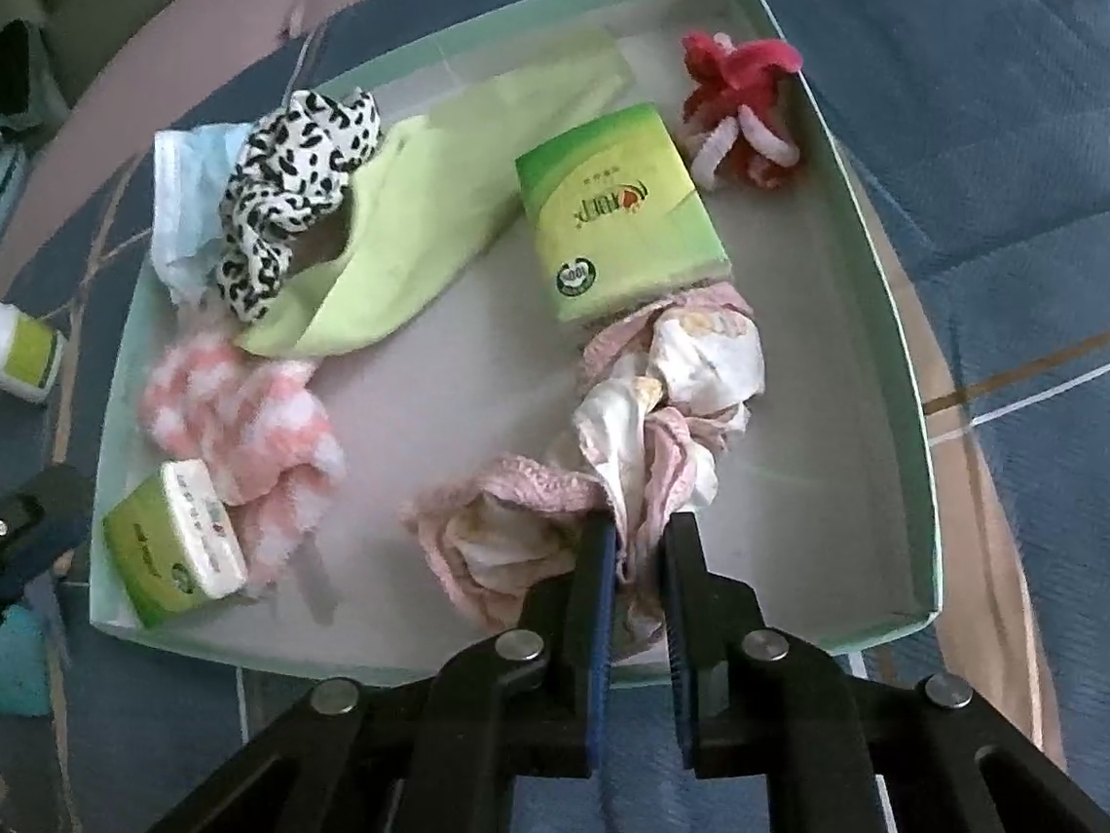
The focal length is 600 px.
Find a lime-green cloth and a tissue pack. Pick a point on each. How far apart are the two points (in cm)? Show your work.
Lime-green cloth: pixel (423, 211), depth: about 20.4 cm
Tissue pack: pixel (622, 211), depth: about 15.5 cm
Difference across the image: about 7.5 cm
Depth difference = 20.4 - 15.5 = 4.9 cm
Distance = sqrt(difference across the image^2 + depth difference^2) = sqrt(7.5^2 + 4.9^2) = 9.0 cm
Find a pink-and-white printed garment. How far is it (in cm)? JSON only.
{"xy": [666, 406], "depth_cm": 13.4}
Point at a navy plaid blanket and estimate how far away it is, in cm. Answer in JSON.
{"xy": [1055, 124], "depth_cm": 14.8}
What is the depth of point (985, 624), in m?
0.114
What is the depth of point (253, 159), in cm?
15.8
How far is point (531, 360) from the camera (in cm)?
17.3
